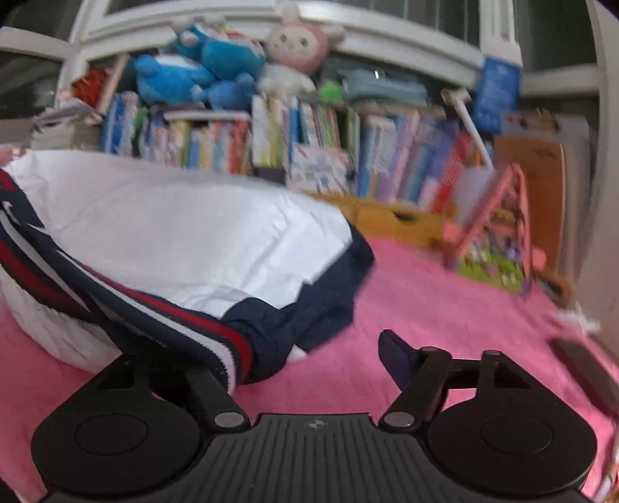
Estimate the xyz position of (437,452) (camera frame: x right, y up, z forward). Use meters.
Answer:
(0.024, -0.036, 0.045)

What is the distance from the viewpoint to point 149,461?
0.039 m

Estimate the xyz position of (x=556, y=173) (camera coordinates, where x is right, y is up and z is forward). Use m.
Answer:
(0.420, 0.165, 0.356)

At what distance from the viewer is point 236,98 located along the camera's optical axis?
54.9 cm

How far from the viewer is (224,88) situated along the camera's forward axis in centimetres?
53.0

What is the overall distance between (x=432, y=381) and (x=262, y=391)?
148 millimetres

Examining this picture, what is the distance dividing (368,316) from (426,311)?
89 mm

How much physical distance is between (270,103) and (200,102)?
0.528 feet

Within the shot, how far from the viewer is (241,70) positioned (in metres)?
0.517

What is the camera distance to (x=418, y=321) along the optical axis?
12.61 inches

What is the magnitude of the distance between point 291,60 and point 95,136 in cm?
50.6

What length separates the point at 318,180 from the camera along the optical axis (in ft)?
1.910

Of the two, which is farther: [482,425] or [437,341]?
[437,341]

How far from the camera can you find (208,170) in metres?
0.596

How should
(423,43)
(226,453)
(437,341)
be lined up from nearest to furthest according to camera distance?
(226,453)
(437,341)
(423,43)

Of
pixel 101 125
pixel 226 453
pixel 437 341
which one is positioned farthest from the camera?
pixel 101 125

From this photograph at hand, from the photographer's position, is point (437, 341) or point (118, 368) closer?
point (118, 368)

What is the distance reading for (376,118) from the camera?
1.851 feet

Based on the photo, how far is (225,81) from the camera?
532mm

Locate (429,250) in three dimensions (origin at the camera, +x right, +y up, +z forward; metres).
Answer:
(0.249, 0.036, 0.601)

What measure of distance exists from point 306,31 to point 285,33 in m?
0.052

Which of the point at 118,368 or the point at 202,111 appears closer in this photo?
the point at 118,368

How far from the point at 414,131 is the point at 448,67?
0.332 m
